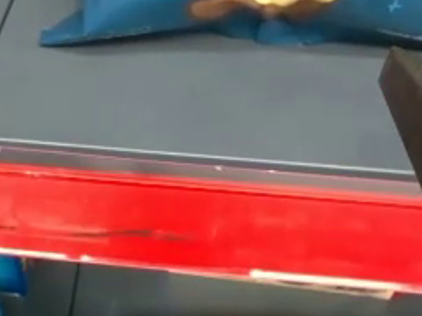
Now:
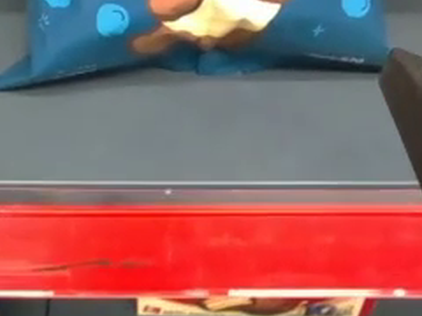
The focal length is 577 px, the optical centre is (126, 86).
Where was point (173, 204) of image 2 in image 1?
[222, 180]
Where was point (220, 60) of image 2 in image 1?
[282, 30]
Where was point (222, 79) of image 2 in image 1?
[282, 50]
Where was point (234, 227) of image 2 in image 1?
[285, 209]
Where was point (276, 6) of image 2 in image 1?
out of view
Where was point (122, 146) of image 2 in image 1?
[172, 115]
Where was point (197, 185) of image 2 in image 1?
[249, 162]
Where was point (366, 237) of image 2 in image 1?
out of view
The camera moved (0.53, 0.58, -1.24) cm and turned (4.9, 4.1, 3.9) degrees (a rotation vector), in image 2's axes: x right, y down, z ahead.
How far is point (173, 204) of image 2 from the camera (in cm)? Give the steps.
Same point in image 1: (222, 180)
Lens distortion: small
With the camera's turn undone = (222, 180) rotated by (-4.9, -4.1, -3.9) degrees = (189, 225)
Parallax in y = 225 − 204 = 21 px
Pixels from centre = 225 − 86 = 139 px
Depth = (focal length × move down − pixels from centre × move ahead) / parallax = (577 × 0.58 − 139 × (-1.24)) / 21 = (334.66 − (-172.36)) / 21 = 507.02 / 21 = 24.1 cm
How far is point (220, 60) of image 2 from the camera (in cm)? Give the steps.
Same point in image 1: (282, 30)
Lens distortion: small
With the camera's turn undone = (282, 30) rotated by (-4.9, -4.1, -3.9) degrees = (235, 71)
Parallax in x = 235 − 220 = 15 px
Pixels from centre = 235 − 126 = 109 px
Depth = (focal length × move right − pixels from centre × move ahead) / parallax = (577 × 0.53 − 109 × (-1.24)) / 15 = (305.81 − (-135.16)) / 15 = 440.97 / 15 = 29.4 cm
